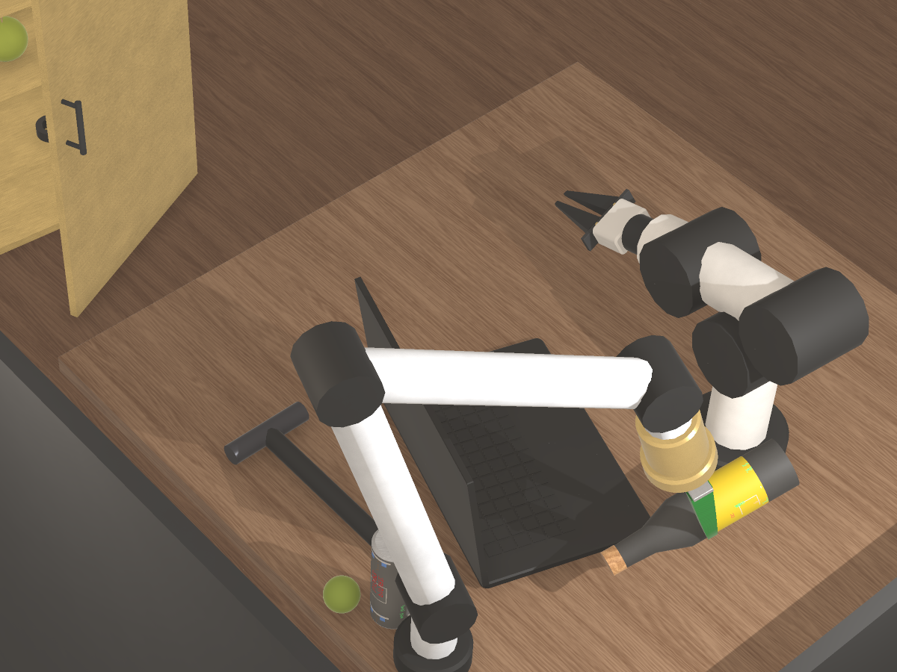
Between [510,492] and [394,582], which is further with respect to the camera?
[510,492]

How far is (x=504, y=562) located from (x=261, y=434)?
33.9 cm

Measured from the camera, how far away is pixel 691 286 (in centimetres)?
255.3

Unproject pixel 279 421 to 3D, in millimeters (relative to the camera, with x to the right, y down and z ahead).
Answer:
(-205, 103, 2659)

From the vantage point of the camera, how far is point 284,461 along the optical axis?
2633mm

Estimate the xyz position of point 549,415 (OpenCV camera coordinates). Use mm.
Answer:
(123, 98, 2701)

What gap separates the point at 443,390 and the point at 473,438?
59.6 centimetres

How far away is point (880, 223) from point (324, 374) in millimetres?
2251

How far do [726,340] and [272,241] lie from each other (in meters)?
0.69

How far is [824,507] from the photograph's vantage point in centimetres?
263.6

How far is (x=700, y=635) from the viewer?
8.209 ft

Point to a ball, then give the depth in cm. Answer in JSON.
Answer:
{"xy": [341, 594], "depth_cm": 247.4}

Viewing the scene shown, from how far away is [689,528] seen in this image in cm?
243.1

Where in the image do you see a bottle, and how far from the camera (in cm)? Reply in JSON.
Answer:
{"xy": [731, 504], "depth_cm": 243.5}

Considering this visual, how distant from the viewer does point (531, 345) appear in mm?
2780

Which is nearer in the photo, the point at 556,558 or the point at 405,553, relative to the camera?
the point at 405,553

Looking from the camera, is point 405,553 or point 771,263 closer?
point 405,553

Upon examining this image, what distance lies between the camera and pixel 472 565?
8.317ft

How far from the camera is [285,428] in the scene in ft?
8.73
